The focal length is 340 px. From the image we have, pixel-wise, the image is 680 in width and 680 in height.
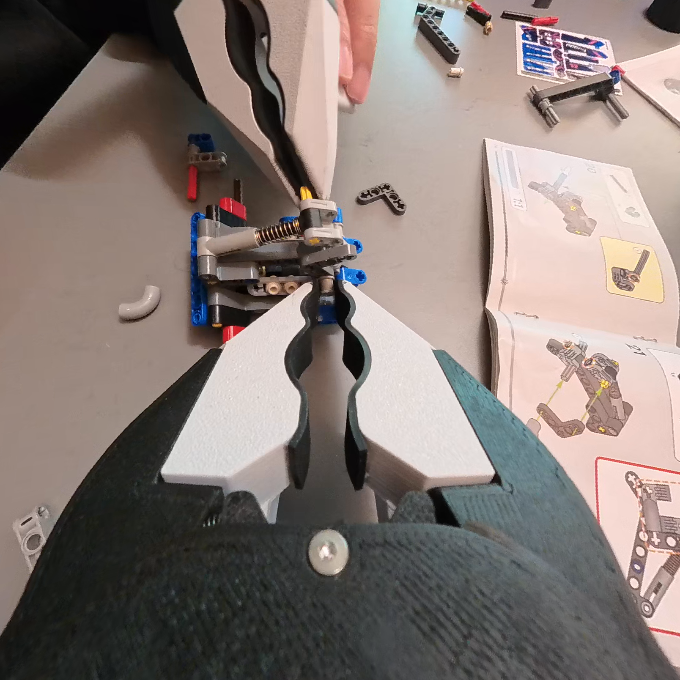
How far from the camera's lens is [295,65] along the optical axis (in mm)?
111

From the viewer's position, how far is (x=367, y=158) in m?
0.21

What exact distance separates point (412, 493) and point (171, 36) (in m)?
0.19

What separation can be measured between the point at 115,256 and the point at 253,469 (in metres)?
0.16

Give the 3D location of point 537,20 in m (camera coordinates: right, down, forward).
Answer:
(0.173, -0.283, 0.287)

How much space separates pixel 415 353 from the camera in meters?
0.10

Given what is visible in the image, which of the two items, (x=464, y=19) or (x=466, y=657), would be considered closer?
(x=466, y=657)

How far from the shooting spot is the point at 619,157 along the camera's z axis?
24.0 centimetres

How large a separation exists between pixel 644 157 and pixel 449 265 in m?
0.18

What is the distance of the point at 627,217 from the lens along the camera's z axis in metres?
0.21

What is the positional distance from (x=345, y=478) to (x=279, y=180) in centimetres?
12.7

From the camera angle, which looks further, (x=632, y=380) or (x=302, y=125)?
(x=632, y=380)

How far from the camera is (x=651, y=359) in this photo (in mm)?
173

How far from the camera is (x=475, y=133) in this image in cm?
23.4

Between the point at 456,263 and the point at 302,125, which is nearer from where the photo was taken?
the point at 302,125

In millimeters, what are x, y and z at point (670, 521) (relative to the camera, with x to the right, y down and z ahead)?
(136, 74, 153)

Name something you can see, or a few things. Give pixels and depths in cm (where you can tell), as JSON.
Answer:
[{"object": "yellow pin", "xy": [304, 191], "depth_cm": 12.6}, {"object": "half-hidden peg", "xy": [324, 285]}, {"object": "model", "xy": [269, 256], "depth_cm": 13.7}]

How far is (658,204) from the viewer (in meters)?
0.23
